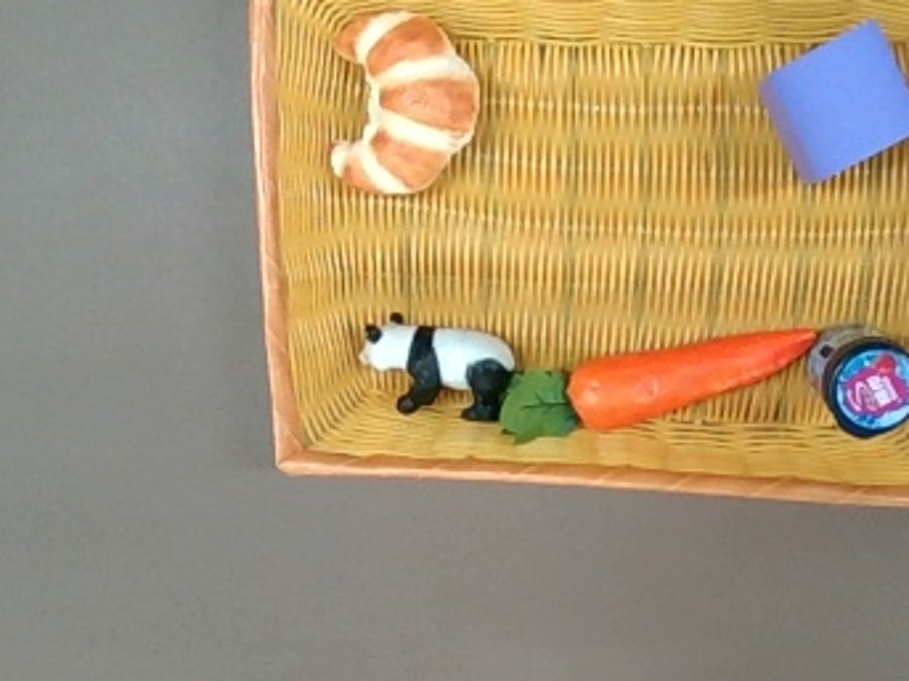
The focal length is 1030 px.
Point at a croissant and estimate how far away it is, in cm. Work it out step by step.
Pixel: (425, 91)
Edges: (403, 192), (408, 14)
Size in pixels = √((408 − 403)² + (192 − 14)²) = 178 px
Physical size ≈ 9.5 cm
Distance = focal length × physical size / size in pixels = 1030 × 9.5 / 178 = 55.0 cm
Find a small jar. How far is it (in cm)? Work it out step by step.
Pixel: (865, 374)
Edges: (824, 402), (905, 352)
Size in pixels = √((905 − 824)² + (402 − 352)²) = 95 px
Physical size ≈ 4.8 cm
Distance = focal length × physical size / size in pixels = 1030 × 4.8 / 95 = 52.0 cm
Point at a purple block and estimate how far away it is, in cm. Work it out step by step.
Pixel: (841, 104)
Edges: (779, 134), (900, 73)
Size in pixels = √((900 − 779)² + (134 − 73)²) = 136 px
Physical size ≈ 6.6 cm
Distance = focal length × physical size / size in pixels = 1030 × 6.6 / 136 = 50.0 cm
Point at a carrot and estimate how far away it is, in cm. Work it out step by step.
Pixel: (618, 390)
Edges: (568, 399), (793, 362)
Size in pixels = √((793 − 568)² + (399 − 362)²) = 228 px
Physical size ≈ 13.0 cm
Distance = focal length × physical size / size in pixels = 1030 × 13.0 / 228 = 58.7 cm
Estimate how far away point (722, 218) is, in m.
0.596
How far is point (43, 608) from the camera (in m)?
0.677
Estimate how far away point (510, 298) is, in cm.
61.5
